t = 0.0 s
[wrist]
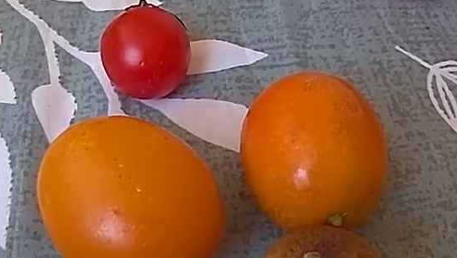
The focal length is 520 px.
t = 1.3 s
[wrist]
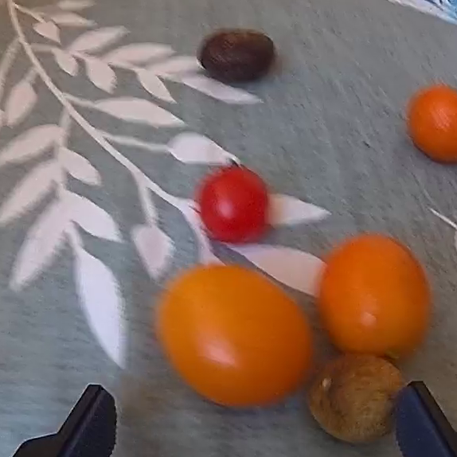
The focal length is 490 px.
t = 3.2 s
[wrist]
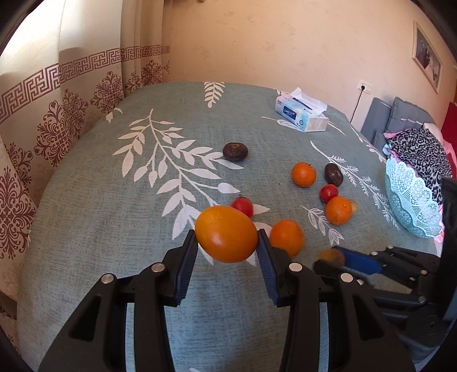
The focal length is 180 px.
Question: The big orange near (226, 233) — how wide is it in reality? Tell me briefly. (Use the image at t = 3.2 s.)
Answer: About 4.3 centimetres, judging by the image.

